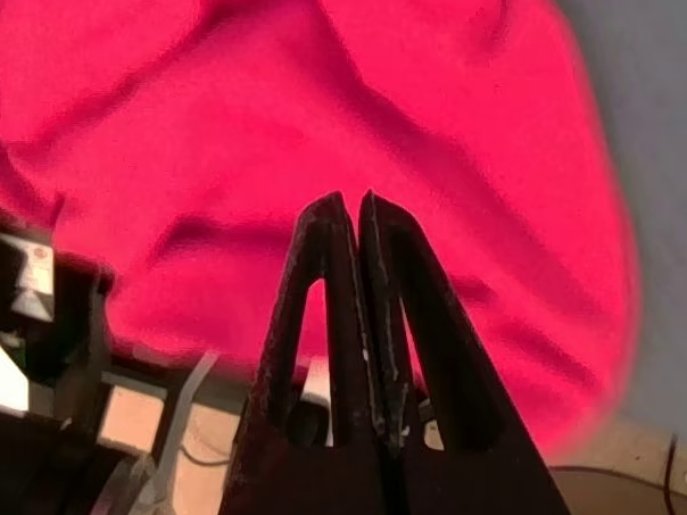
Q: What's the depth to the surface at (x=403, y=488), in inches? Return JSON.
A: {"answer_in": 3.1}
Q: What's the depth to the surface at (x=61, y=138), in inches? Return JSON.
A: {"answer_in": 8.8}
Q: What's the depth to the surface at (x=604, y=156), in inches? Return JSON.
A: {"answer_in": 7.4}
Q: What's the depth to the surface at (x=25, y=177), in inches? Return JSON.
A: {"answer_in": 9.2}
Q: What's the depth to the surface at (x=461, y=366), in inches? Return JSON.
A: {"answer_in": 3.7}
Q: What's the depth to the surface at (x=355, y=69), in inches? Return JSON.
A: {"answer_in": 7.8}
